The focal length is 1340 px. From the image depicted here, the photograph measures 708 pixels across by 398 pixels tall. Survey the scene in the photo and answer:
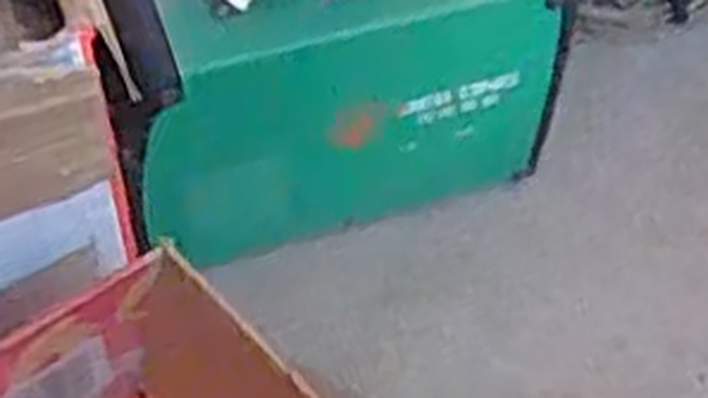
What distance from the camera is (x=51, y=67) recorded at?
2.654 feet

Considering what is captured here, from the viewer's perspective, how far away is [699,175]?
1.174 metres

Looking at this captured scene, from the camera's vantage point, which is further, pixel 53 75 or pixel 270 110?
pixel 270 110

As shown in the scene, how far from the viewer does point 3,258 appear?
939 mm

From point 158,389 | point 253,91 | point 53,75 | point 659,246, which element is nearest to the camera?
point 53,75

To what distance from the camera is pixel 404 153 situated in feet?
3.496

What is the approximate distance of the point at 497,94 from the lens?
1037 millimetres

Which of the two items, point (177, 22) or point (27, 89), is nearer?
point (27, 89)

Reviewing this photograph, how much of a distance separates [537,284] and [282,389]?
1.227 feet

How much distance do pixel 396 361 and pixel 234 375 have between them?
10.72 inches

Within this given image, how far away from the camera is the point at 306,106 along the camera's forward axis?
1034 millimetres

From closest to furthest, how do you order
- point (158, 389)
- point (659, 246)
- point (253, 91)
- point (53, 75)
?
point (53, 75)
point (158, 389)
point (253, 91)
point (659, 246)

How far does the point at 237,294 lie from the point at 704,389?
1.281 ft

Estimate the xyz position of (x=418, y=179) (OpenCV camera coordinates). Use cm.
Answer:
(5.2, -1.5, 108.7)

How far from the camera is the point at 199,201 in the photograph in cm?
104.6

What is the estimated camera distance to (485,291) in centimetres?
112.3

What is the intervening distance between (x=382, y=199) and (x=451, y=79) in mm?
122

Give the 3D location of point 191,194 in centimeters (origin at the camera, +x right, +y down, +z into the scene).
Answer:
(-12.5, -0.4, 103.9)

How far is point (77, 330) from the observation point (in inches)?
34.02

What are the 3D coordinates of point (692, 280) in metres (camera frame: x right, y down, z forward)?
(0.280, 0.067, 1.105)

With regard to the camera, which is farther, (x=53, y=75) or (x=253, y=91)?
(x=253, y=91)

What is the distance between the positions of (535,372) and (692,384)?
0.405 ft

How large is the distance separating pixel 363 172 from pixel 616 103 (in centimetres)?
27.5
